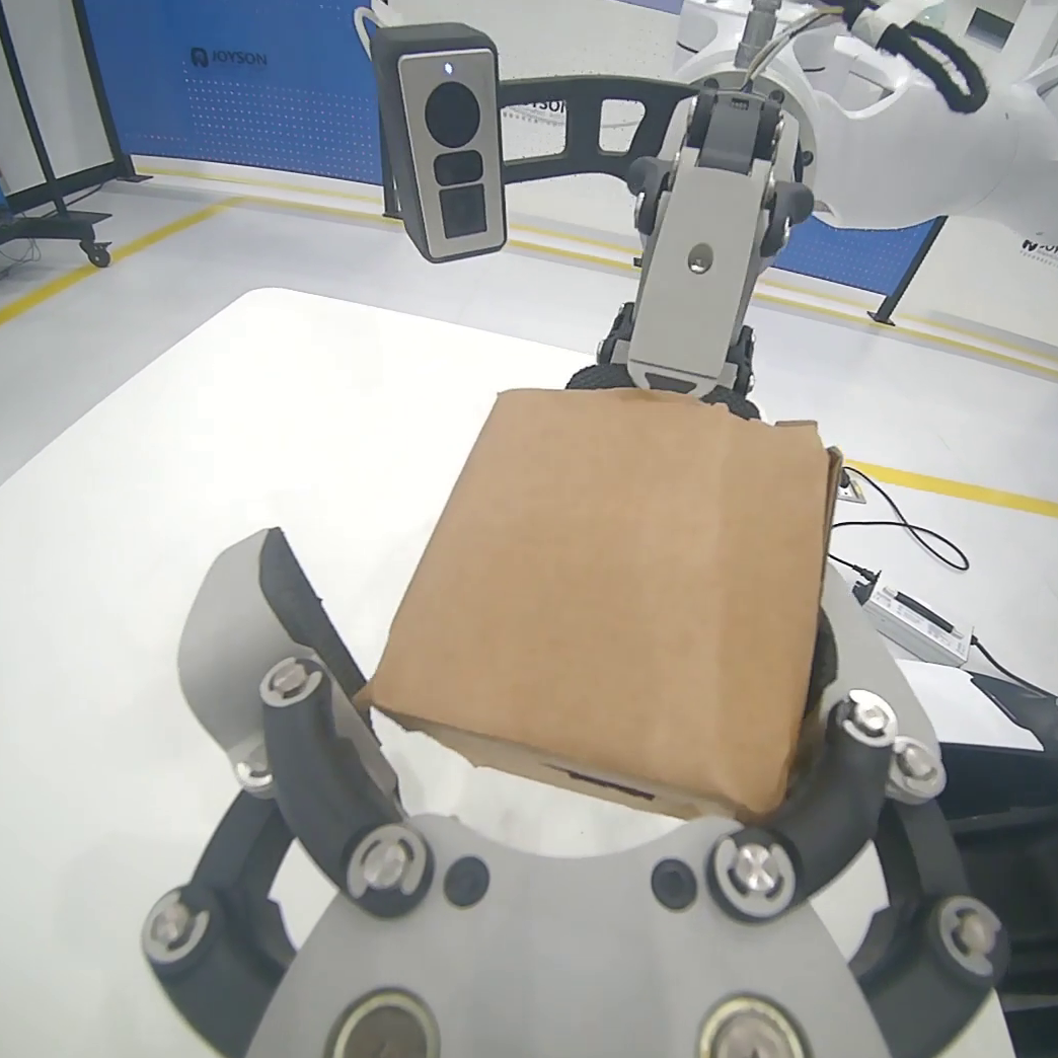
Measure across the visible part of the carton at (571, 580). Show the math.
Actual size ≈ 7.5 cm
Edge pixels: (426, 546), (815, 637)
Size in pixels = √((815 − 426)² + (637 − 546)²) = 400 px
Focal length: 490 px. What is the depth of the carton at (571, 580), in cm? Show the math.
Distance = focal length × actual size / size in pixels = 490 × 7.5 / 400 = 9.2 cm
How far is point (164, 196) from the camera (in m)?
2.364
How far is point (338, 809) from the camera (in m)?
0.065
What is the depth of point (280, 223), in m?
2.311
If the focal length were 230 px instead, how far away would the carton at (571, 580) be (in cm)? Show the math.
Distance = focal length × actual size / size in pixels = 230 × 7.5 / 400 = 4.3 cm
